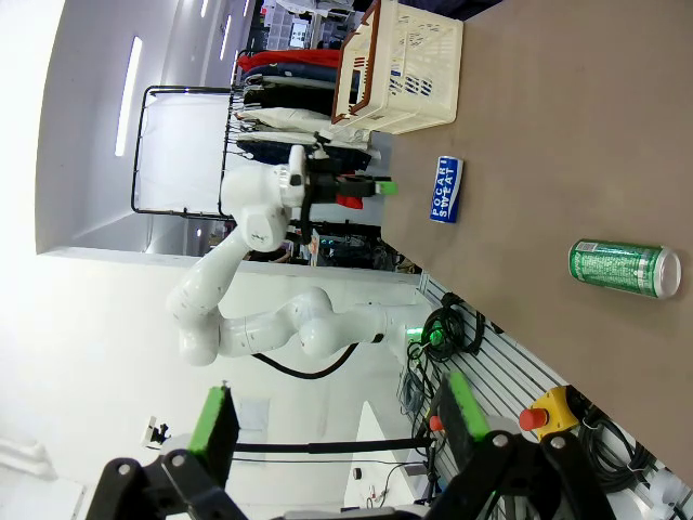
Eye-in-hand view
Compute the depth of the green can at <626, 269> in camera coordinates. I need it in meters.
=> Approx. 0.320 m.
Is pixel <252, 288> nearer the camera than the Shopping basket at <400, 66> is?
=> No.
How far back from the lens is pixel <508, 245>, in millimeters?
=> Approx. 599 mm.
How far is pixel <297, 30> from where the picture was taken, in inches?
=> Approx. 222.9 in.
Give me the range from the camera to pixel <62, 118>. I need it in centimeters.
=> Approx. 173.5 cm.
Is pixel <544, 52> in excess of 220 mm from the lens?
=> Yes.
